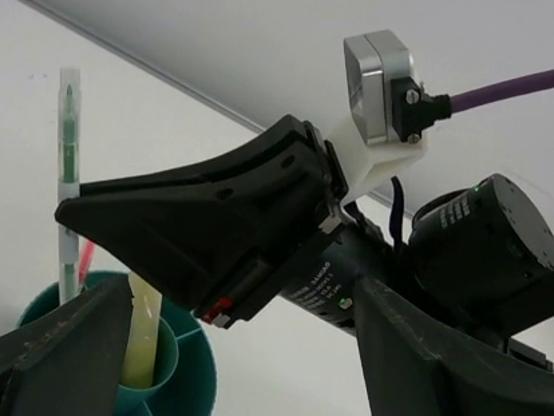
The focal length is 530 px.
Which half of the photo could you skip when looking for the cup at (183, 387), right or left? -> right
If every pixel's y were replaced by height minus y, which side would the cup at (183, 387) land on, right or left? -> left
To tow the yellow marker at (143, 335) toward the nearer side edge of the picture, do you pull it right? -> no
